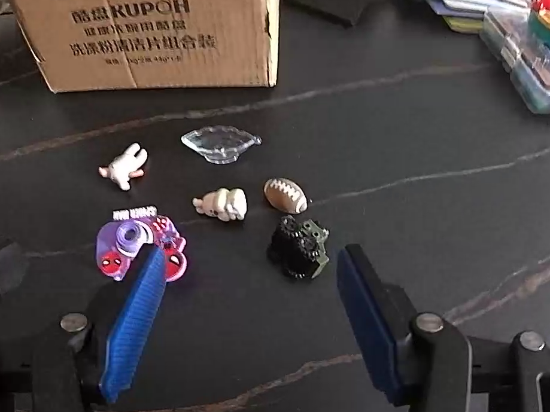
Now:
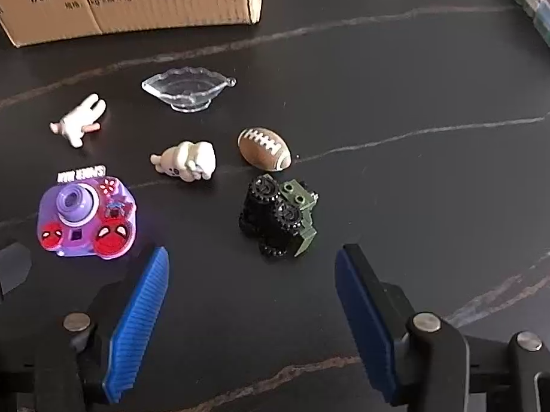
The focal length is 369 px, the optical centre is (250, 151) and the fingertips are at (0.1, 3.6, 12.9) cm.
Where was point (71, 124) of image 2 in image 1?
[119, 169]
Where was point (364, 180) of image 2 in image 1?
[363, 219]
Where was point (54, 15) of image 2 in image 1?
[94, 69]
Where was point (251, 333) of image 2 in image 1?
[278, 338]
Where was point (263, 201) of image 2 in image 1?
[289, 236]
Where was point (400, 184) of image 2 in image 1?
[392, 221]
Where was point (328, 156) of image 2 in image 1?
[335, 200]
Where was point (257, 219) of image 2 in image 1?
[284, 250]
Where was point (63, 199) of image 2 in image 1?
[122, 234]
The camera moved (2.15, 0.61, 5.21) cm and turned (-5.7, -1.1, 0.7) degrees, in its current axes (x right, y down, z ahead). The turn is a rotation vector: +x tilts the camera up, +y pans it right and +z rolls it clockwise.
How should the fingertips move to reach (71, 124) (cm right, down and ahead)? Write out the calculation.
In image 1: (119, 169)
Lens distortion: too large to triangulate
Depth ≈ 21.8 cm
Right of the camera ≈ -11.6 cm
Down from the camera ≈ -1.8 cm
From the fingertips = (right, down, depth) − fingertips = (-11.6, -1.8, 21.8) − (0.1, 3.6, 12.9) = (-11.7, -5.4, 8.9) cm
Would closing now pinch that exact spot? no
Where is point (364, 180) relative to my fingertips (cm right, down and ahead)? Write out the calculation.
In image 1: (363, 219)
Lens distortion: small
Corrected for the turn = (363, 219) rotated by (5.7, 1.1, -0.7) degrees = (370, 180)
Disparity in x = 370 − 364 = 6 px, too small to triangulate
Depth ≈ 19.3 cm
Right of the camera ≈ 6.2 cm
Down from the camera ≈ 1.6 cm
From the fingertips = (right, down, depth) − fingertips = (6.2, 1.6, 19.3) − (0.1, 3.6, 12.9) = (6.1, -2.0, 6.4) cm
Would closing now pinch that exact spot? no
